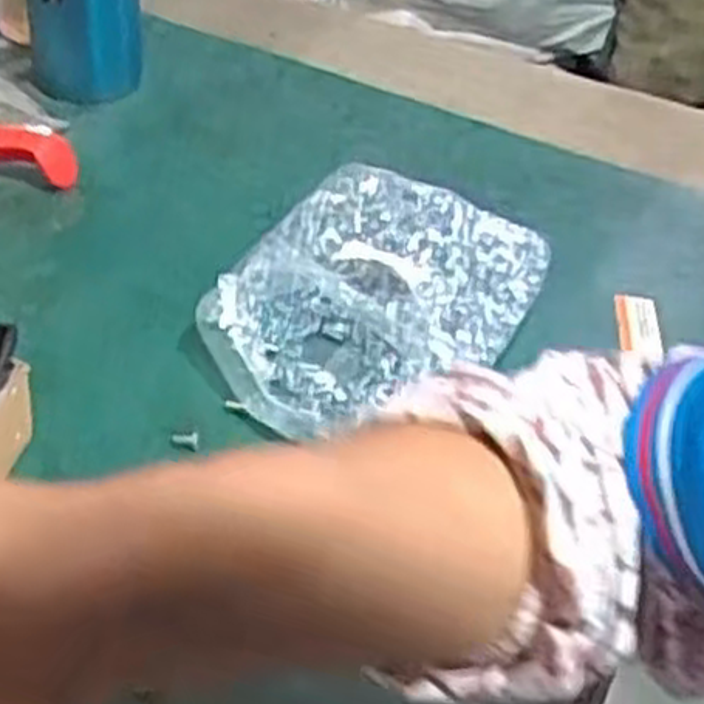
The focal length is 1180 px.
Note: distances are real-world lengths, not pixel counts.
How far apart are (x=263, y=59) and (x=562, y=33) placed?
118.6 cm

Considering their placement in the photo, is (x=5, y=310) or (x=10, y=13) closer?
(x=5, y=310)

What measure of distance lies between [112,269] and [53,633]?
20.43 inches

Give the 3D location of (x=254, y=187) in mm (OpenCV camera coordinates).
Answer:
(-67, -113, 808)

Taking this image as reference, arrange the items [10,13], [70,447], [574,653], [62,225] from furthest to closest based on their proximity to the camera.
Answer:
[10,13] > [62,225] > [70,447] > [574,653]

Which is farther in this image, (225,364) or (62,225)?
(62,225)

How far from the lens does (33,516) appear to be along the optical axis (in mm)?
215

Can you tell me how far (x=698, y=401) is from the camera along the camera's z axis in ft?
1.013

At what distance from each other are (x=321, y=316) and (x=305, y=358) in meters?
0.034

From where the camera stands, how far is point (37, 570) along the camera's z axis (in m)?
0.212

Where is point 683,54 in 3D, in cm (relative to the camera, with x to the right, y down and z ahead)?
(50.2, -45.1, 181.1)

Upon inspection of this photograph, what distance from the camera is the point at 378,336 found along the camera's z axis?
0.687 m

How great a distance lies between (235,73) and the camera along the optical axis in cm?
90.2

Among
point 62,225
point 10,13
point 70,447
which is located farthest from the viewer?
point 10,13

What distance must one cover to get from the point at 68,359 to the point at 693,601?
16.13 inches

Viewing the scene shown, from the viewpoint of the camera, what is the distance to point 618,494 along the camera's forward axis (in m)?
0.317

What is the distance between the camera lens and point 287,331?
68.5cm

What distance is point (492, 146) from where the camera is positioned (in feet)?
2.953

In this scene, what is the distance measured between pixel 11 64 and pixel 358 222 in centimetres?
29.0

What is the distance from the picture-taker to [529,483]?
305mm

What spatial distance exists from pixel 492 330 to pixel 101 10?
0.334m

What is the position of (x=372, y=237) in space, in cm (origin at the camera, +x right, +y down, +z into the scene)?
(1.2, -7.1, 72.8)

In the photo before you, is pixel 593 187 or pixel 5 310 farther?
pixel 593 187
